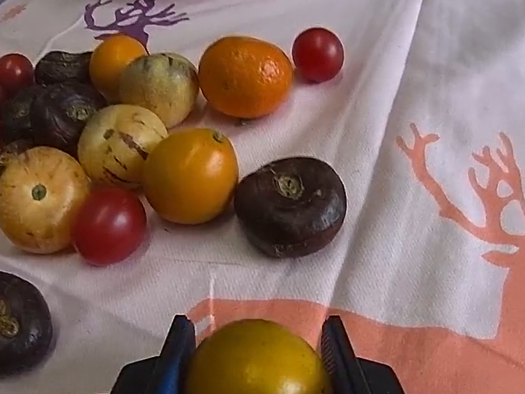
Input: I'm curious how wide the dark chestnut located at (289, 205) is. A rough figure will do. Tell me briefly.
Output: About 0.04 m.
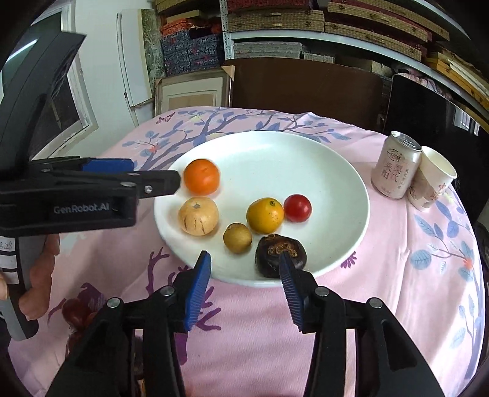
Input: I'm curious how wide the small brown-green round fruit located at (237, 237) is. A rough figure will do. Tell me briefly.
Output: About 0.03 m.
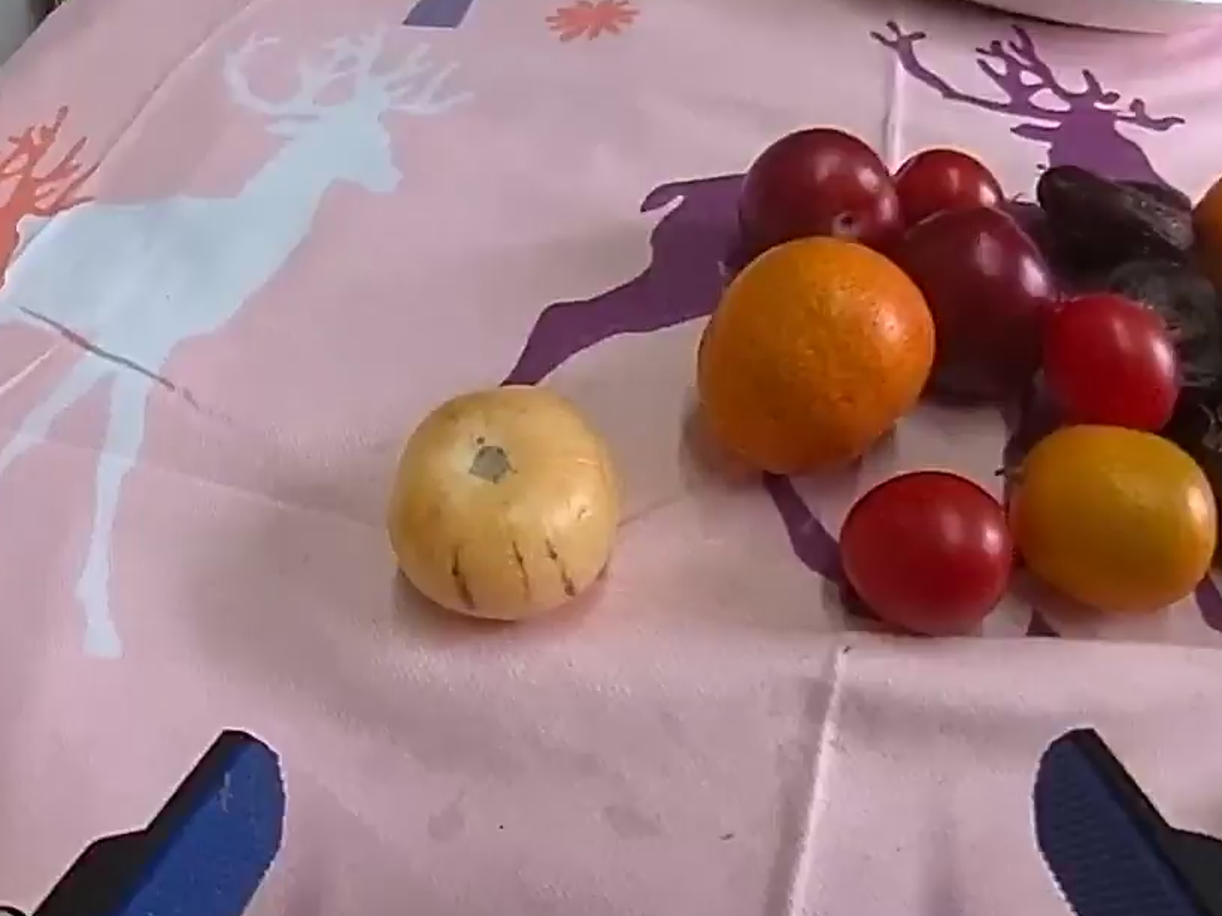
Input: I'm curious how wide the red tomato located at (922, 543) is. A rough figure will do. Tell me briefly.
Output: About 0.03 m.
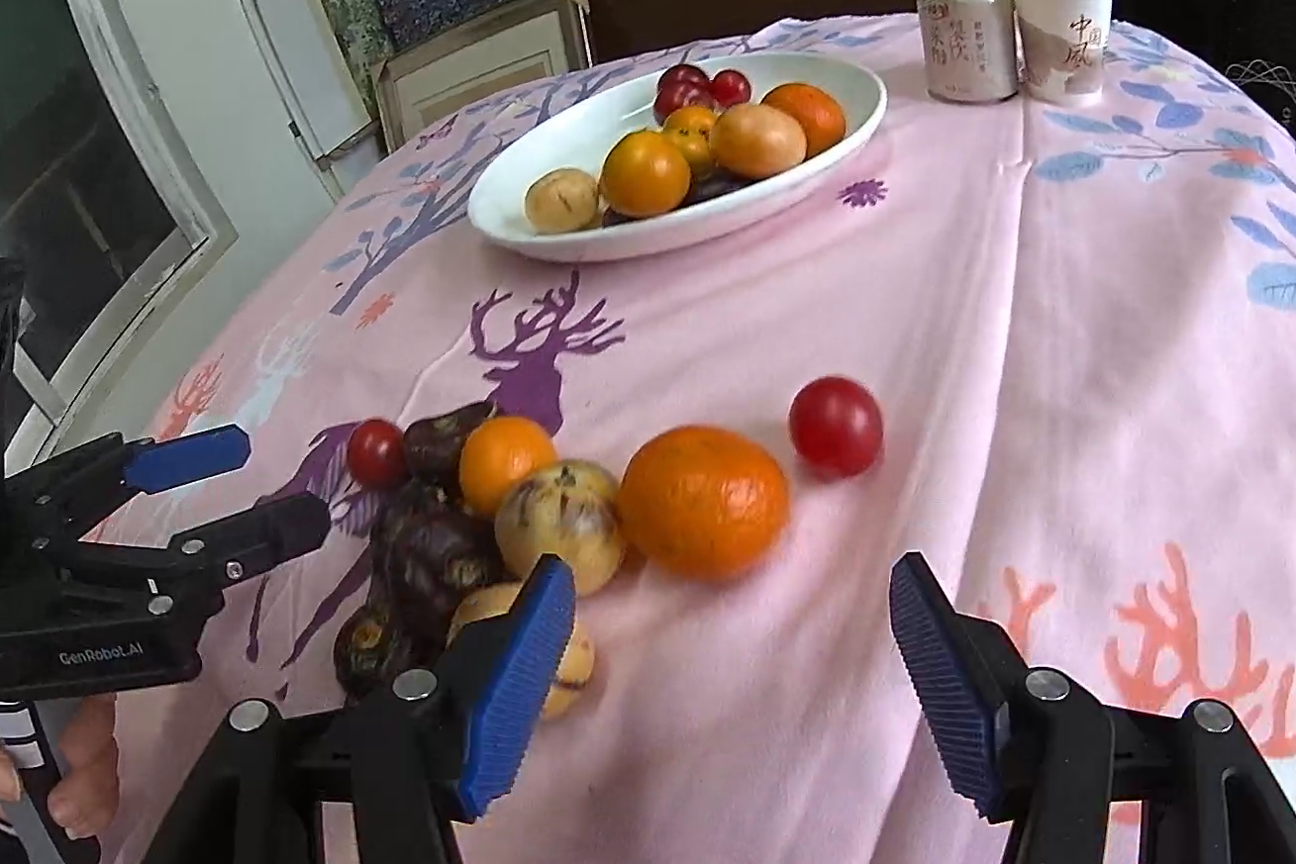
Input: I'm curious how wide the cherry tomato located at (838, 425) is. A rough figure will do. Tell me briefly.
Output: About 0.03 m.
